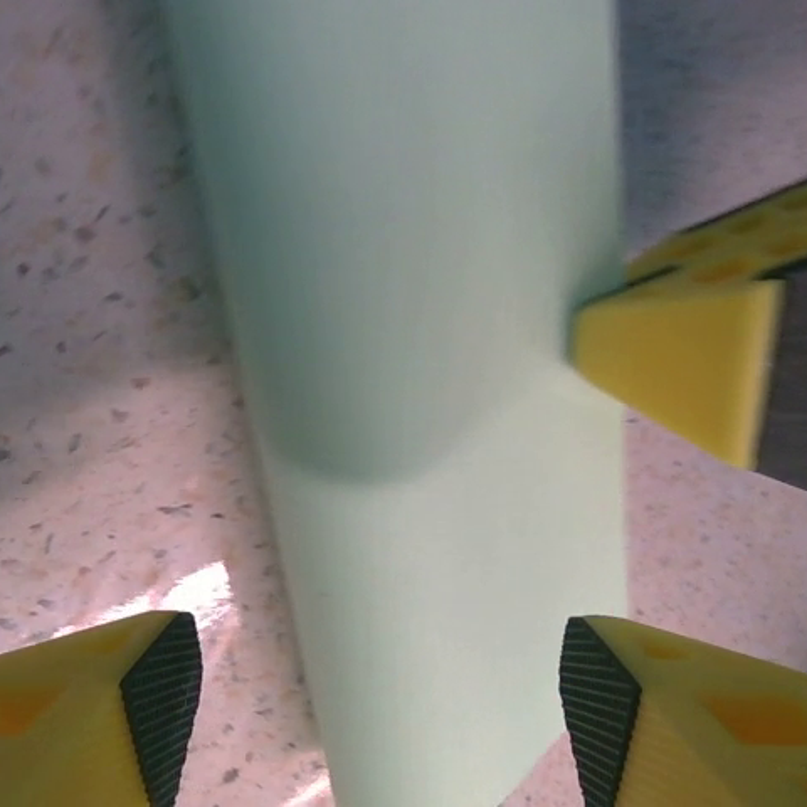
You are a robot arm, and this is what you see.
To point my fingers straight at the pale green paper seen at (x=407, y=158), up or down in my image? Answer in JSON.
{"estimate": "up"}

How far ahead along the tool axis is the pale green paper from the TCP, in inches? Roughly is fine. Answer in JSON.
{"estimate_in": 2}

